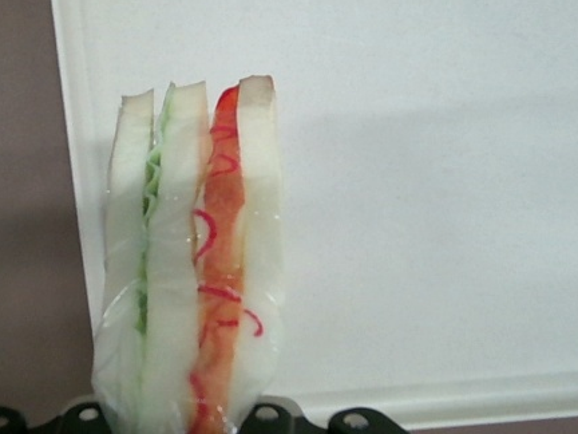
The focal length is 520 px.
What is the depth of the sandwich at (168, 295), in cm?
14.2
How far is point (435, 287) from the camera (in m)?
0.274
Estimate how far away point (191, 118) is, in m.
0.167
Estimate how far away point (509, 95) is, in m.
0.261
